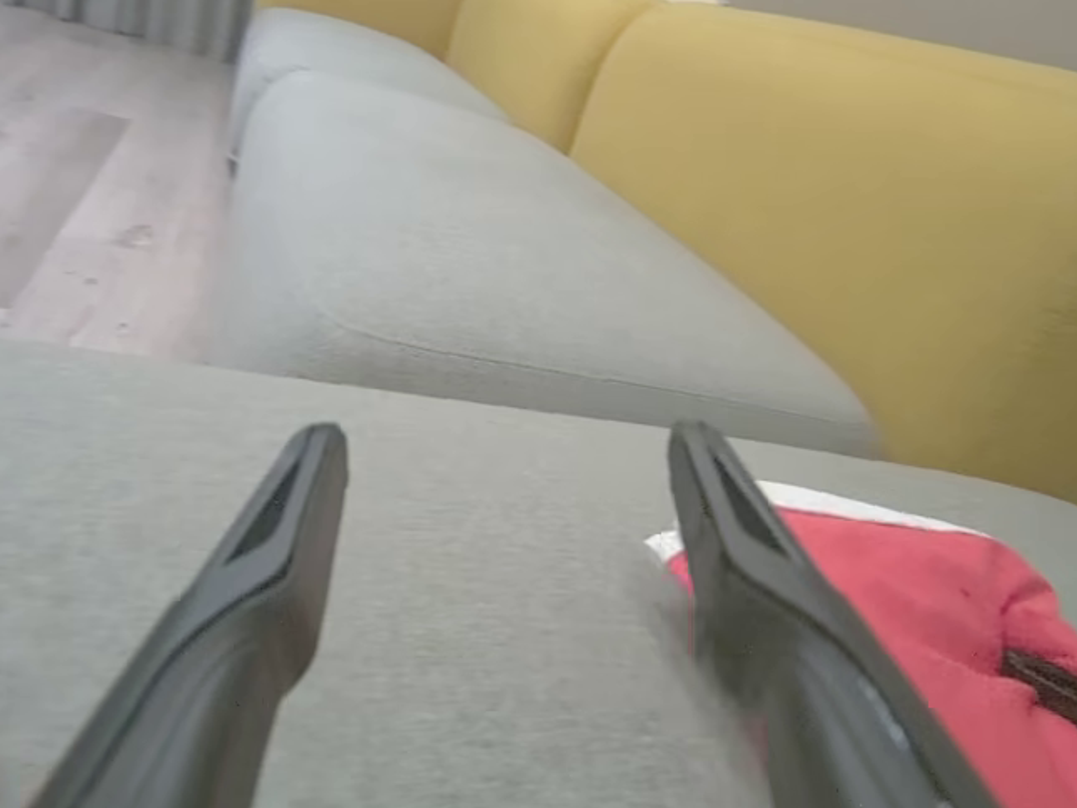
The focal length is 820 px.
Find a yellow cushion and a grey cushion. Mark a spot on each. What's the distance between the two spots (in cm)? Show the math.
Yellow cushion: at (1024, 236), depth ≈ 70.3 cm
Grey cushion: at (444, 269), depth ≈ 64.6 cm
Gap across the image ≈ 50.2 cm
Depth gap = 70.3 − 64.6 = 5.7 cm
Straight-line distance = √(gap across the image² + depth gap²) = √(50.2² + 5.7²) = 50.5 cm
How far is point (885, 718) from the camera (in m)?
0.067
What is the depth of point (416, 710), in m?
0.217
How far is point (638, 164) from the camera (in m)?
1.363
